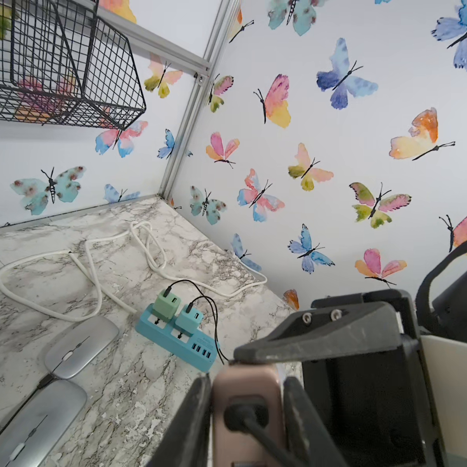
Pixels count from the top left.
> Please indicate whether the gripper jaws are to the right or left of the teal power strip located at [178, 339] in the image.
Right.
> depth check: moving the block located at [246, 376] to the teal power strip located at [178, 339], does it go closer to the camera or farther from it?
Farther.
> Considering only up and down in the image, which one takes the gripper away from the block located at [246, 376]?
Down.
